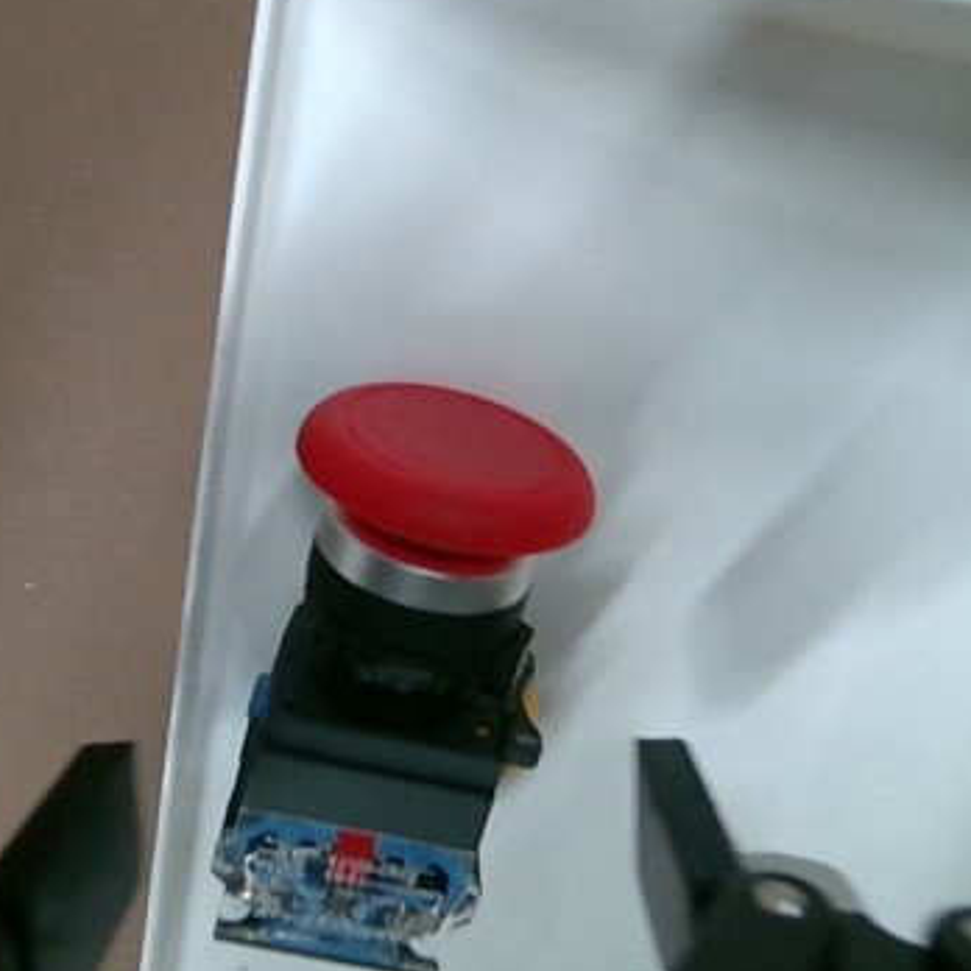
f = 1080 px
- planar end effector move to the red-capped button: right by 1.0cm; up by 5.2cm
